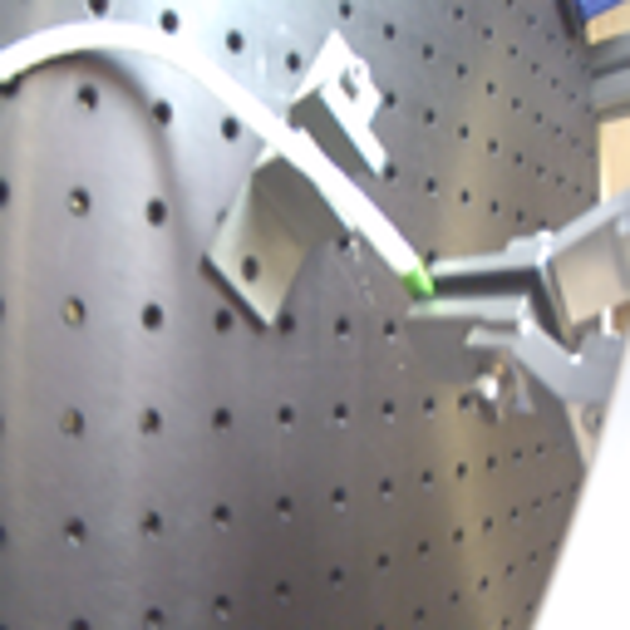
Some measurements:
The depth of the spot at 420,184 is 9 inches.
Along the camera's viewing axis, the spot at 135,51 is 5 inches out.
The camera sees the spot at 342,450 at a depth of 8 inches.
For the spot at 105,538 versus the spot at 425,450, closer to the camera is the spot at 105,538.
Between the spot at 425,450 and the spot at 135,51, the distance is 7 inches.
